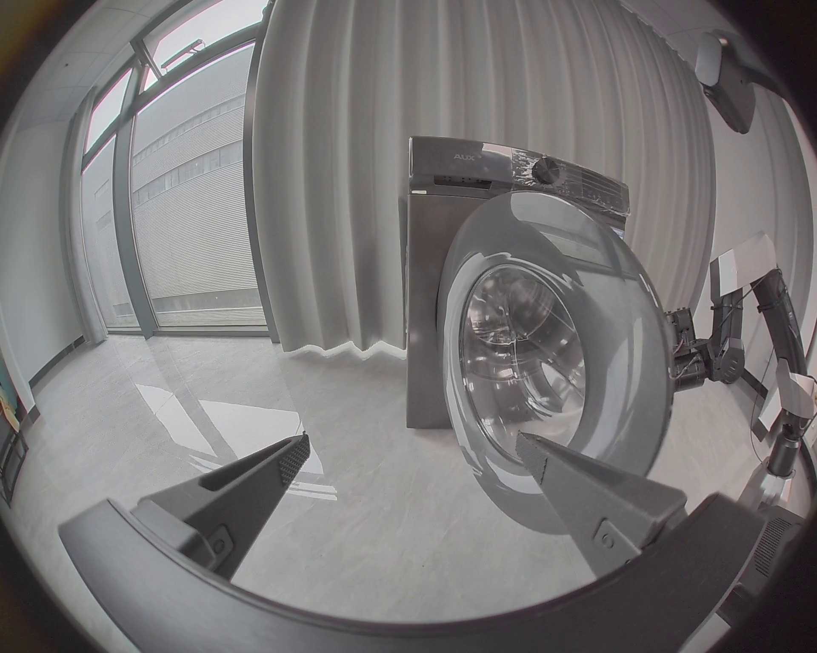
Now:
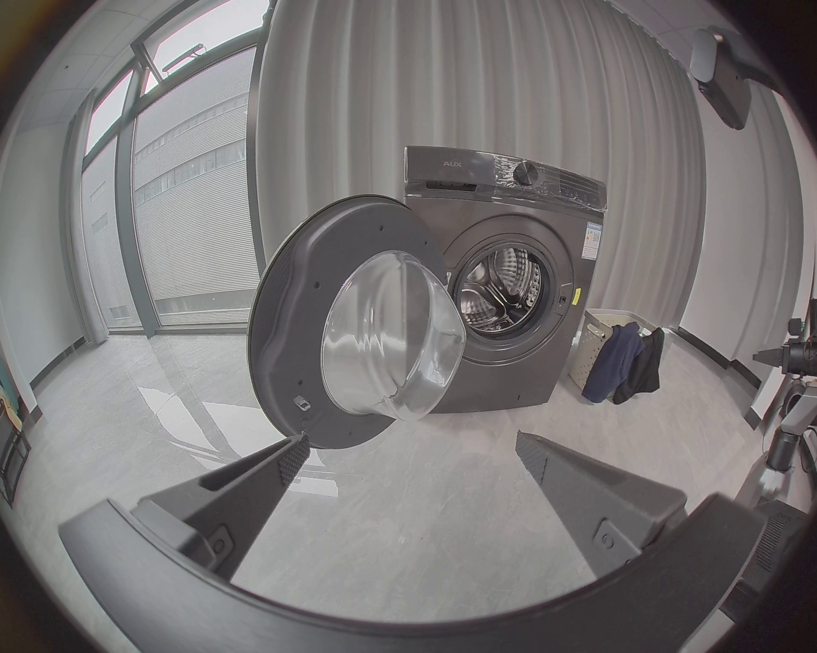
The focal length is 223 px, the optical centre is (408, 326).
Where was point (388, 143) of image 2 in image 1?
[392, 138]
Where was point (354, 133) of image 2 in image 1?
[356, 127]
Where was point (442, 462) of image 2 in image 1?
[446, 483]
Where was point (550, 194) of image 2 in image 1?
[572, 194]
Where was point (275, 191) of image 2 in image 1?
[272, 189]
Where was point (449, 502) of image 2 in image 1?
[453, 527]
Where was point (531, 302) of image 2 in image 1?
[545, 313]
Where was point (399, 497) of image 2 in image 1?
[399, 522]
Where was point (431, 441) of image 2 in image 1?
[434, 460]
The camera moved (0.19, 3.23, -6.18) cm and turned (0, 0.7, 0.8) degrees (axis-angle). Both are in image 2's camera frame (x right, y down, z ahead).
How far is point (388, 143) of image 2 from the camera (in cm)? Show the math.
Match in image 1: (392, 138)
Lens distortion: too large to triangulate
Depth by eye: about 78.1 cm
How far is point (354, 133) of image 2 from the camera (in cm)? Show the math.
Match in image 1: (356, 127)
Lens distortion: too large to triangulate
Depth by eye: about 75.5 cm
